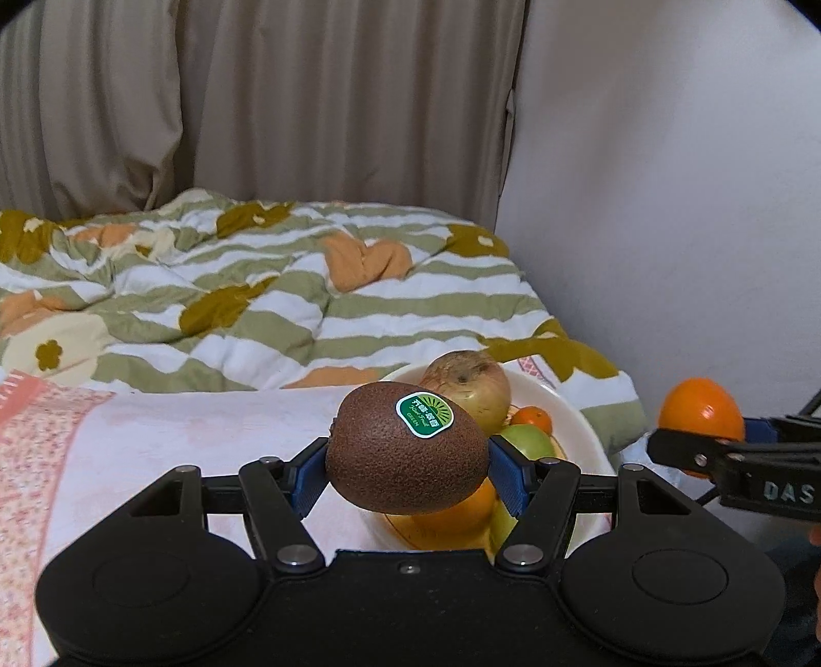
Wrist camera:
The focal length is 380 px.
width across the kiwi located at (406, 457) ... 6 centimeters
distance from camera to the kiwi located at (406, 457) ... 12 centimeters
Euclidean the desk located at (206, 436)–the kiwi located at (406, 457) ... 23 centimeters
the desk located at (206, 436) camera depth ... 27 centimeters
